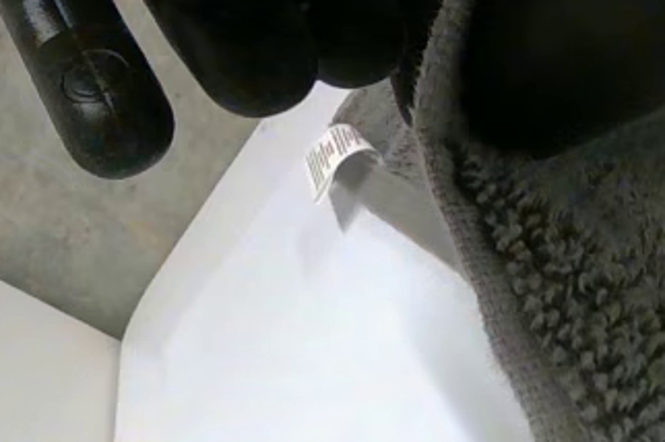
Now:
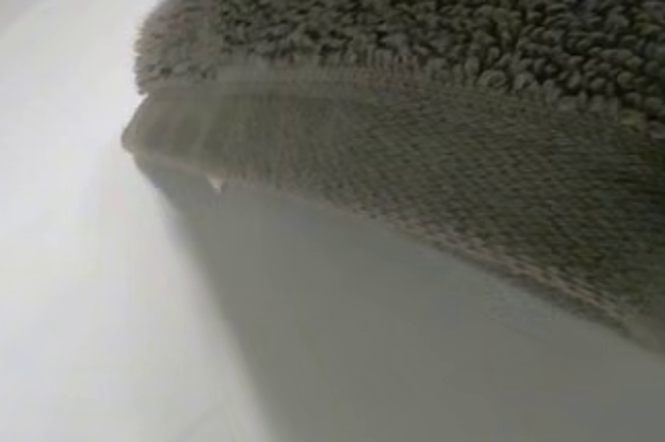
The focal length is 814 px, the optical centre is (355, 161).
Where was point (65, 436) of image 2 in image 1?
out of view
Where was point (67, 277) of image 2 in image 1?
out of view
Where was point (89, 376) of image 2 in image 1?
out of view
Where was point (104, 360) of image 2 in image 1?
out of view
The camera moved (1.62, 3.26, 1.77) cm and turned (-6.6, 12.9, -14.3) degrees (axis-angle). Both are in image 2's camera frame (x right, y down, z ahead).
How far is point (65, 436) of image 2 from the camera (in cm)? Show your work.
In image 1: out of view, so can't triangulate
Estimated depth ≈ 17.9 cm
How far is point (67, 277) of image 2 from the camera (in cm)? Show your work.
In image 1: out of view, so can't triangulate
Estimated depth ≈ 23.1 cm
